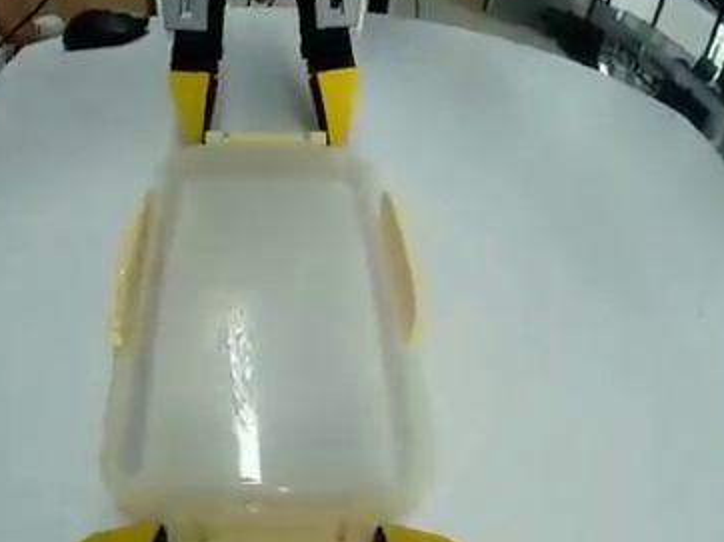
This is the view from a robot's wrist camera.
the spot at pixel (47, 311) camera depth: 142 mm
depth at the spot at pixel (397, 247): 196 mm
d(the spot at pixel (193, 131), the spot at pixel (47, 311)): 113 mm
dist the spot at pixel (259, 527) to the spot at pixel (379, 515): 39 mm
